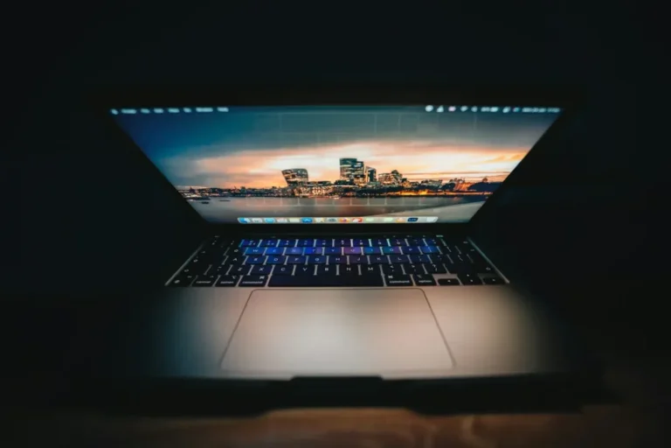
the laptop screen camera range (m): 0.322
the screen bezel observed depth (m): 0.275
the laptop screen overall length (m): 0.303
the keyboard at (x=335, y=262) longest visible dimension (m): 0.263
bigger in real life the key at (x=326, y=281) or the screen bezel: screen bezel
